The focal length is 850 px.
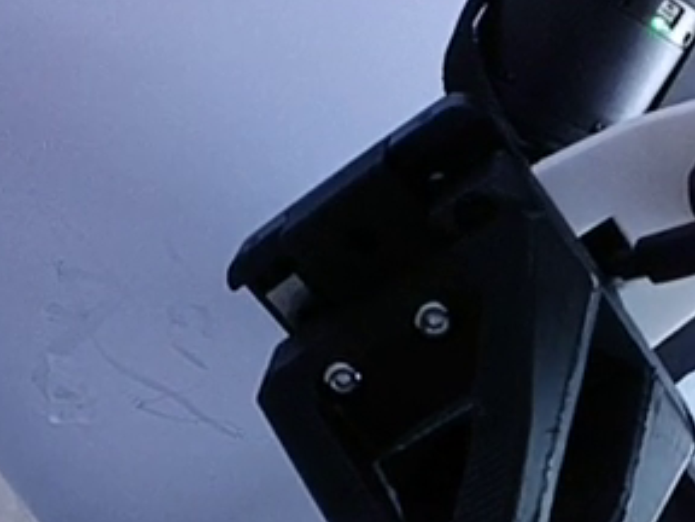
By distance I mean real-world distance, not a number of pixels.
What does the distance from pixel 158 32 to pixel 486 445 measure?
21.73 inches

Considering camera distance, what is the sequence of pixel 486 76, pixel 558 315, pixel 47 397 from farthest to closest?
pixel 47 397
pixel 486 76
pixel 558 315

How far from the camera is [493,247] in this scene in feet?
0.488

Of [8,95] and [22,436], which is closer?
[8,95]

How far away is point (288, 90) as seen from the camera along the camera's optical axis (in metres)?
0.625

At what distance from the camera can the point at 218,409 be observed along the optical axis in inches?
26.05

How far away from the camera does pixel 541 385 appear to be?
126 mm

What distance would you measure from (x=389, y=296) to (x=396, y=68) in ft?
1.615

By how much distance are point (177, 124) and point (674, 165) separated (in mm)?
504

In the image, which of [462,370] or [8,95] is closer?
[462,370]

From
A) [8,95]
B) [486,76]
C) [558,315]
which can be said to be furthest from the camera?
[8,95]

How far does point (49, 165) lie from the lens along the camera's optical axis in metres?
0.621

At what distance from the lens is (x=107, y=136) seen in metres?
0.621

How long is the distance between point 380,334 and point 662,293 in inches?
2.71

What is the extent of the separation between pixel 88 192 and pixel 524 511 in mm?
567

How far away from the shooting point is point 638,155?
0.555ft

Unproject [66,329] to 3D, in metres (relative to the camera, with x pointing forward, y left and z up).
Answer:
(0.643, 0.220, -0.049)

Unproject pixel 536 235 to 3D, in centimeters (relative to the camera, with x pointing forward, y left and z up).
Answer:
(14.6, -3.3, 0.5)

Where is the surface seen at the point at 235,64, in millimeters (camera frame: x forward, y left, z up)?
(619, 84, 145)

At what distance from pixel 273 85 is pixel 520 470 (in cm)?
53.8

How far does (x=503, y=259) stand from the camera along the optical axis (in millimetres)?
146

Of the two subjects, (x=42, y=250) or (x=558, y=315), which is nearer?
(x=558, y=315)

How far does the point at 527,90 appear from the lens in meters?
0.219
